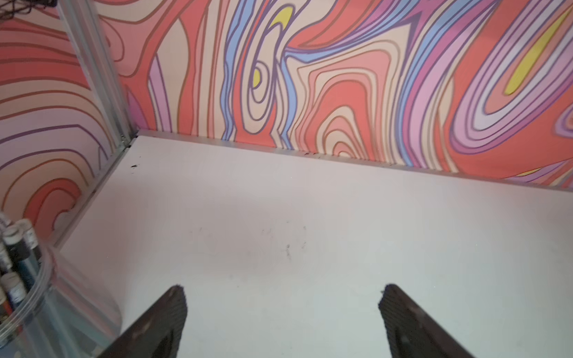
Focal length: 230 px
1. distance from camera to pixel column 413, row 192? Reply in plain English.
The estimated depth of pixel column 413, row 192 from the camera is 47.9 centimetres.
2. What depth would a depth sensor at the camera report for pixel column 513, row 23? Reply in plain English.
Looking through the camera, pixel column 513, row 23 is about 36.7 centimetres away.
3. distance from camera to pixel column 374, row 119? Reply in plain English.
Along the camera's viewing axis, pixel column 374, row 119 is 48.3 centimetres out.
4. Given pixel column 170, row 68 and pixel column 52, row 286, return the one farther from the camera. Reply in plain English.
Of pixel column 170, row 68 and pixel column 52, row 286, the more distant from the viewpoint is pixel column 170, row 68.
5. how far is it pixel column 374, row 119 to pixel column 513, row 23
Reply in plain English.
The real-world distance between pixel column 374, row 119 and pixel column 513, row 23 is approximately 24.2 centimetres.
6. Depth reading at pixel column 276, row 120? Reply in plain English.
Seen from the camera, pixel column 276, row 120 lies at a depth of 48.3 centimetres.
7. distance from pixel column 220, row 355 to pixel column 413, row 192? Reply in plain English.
The actual distance between pixel column 220, row 355 and pixel column 413, row 192 is close to 42.4 centimetres.
